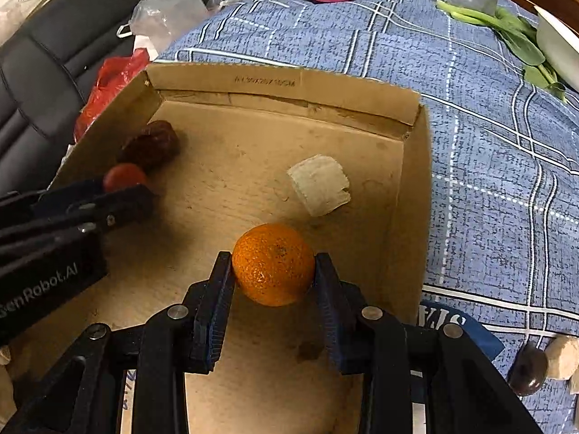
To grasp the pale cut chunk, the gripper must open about 25 millimeters.
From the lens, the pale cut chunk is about 127 millimeters away.
